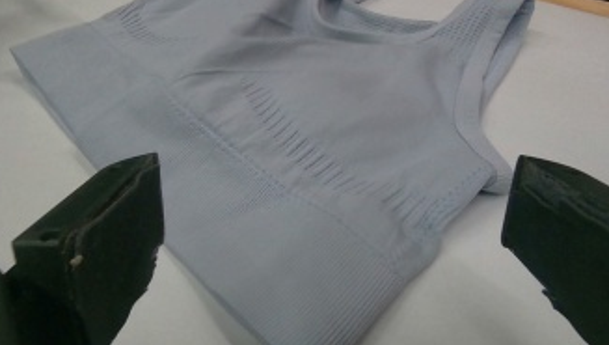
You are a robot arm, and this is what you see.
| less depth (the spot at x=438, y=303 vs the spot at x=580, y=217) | the spot at x=580, y=217 |
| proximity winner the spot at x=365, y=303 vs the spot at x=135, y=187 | the spot at x=135, y=187 |
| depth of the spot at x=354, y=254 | 17.0 cm |
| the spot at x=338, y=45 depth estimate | 28.2 cm |
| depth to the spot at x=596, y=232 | 7.1 cm |
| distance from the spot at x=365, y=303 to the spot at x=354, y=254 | 2.1 cm |
